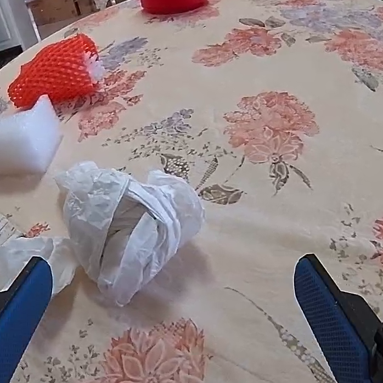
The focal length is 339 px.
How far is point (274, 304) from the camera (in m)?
0.182
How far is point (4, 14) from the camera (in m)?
2.674
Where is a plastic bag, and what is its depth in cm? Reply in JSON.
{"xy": [133, 227], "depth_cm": 18.1}
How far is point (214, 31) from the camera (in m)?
0.503
